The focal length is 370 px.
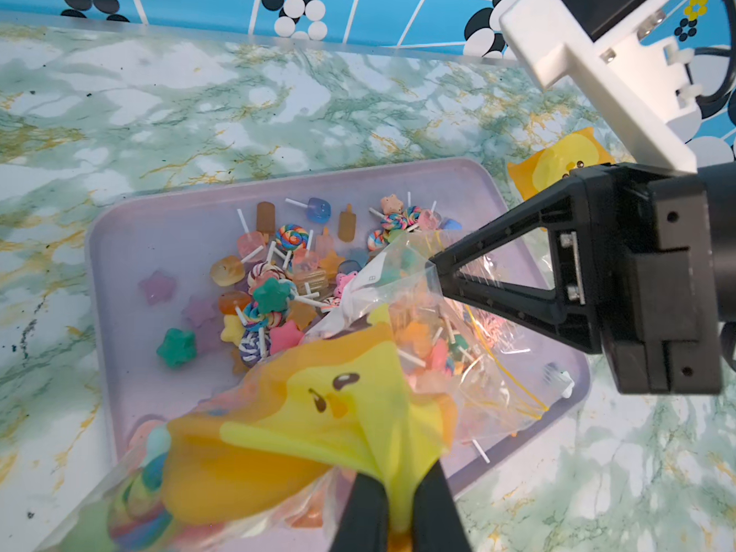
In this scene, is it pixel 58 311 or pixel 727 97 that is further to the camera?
pixel 727 97

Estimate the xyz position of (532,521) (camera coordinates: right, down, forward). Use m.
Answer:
(0.133, 0.182, 0.307)

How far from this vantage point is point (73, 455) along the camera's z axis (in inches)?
9.20

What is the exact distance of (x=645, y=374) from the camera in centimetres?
11.7

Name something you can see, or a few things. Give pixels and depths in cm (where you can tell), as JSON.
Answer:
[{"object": "ziploc bag", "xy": [332, 385]}, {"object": "duck-print packet", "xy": [557, 160], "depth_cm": 36.5}]

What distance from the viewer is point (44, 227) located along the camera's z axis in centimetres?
26.8

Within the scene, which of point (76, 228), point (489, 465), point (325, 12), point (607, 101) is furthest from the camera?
point (325, 12)

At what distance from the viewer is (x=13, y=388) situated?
0.235 metres

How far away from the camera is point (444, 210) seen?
0.395 m

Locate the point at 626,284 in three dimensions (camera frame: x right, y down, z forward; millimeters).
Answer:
(85, 2, 117)

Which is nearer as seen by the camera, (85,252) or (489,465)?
(85,252)

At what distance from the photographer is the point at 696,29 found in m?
0.536

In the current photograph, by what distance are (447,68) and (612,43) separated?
0.444 metres

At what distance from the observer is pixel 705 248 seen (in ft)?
0.320

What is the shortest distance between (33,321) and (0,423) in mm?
54

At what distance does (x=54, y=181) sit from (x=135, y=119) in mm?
77

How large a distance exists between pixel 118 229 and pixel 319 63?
27.5cm

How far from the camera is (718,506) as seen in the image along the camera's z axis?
0.377 m
